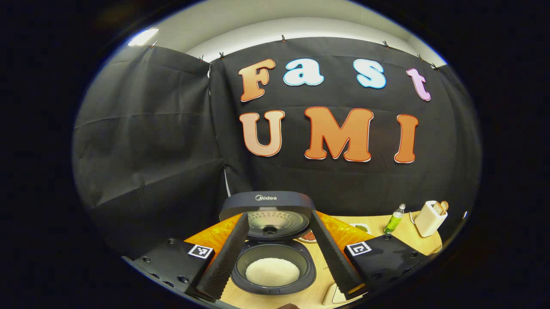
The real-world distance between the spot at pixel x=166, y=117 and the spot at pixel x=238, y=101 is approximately 506 millimetres.
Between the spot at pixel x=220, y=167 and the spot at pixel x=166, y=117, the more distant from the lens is the spot at pixel x=220, y=167.
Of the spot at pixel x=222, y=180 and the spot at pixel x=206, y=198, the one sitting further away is the spot at pixel x=222, y=180.
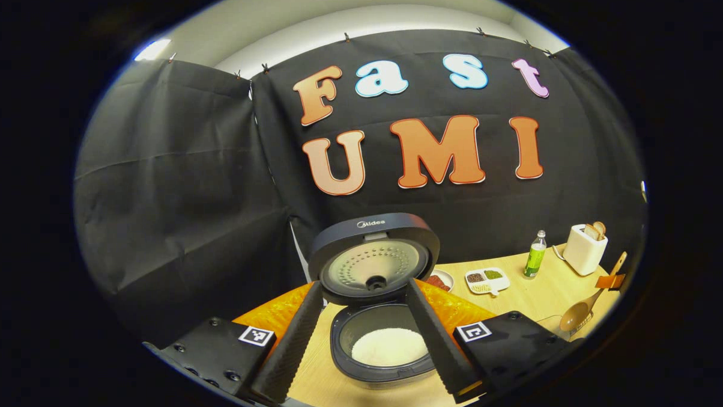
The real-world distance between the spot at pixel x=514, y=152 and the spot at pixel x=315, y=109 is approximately 927 millimetres.
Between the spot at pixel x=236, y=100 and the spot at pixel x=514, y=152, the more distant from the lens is the spot at pixel x=236, y=100.
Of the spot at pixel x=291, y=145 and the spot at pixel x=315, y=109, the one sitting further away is the spot at pixel x=291, y=145.
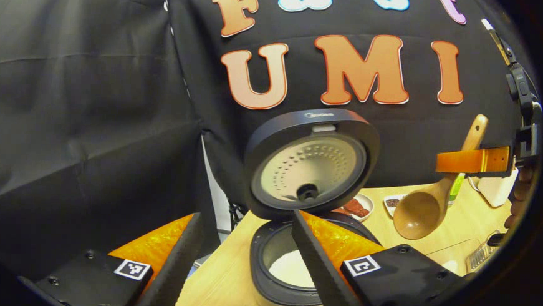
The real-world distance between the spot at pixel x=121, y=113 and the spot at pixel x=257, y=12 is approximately 766 millimetres.
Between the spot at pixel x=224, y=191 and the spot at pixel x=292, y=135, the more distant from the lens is the spot at pixel x=224, y=191.
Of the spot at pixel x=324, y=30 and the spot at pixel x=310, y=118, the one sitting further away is the spot at pixel x=324, y=30.
